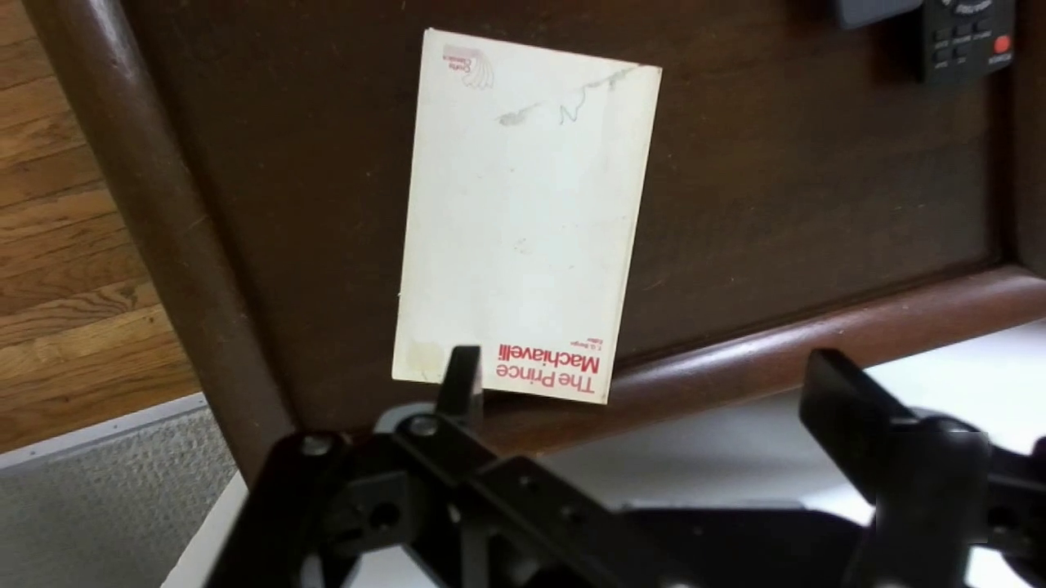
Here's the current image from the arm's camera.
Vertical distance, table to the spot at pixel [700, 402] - 26 millimeters
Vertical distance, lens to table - 340 millimeters
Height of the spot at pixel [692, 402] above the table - 25 millimeters
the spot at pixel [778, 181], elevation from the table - 0 millimeters
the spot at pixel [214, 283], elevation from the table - 18 millimeters
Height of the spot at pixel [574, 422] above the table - 26 millimeters
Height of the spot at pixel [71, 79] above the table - 28 millimeters
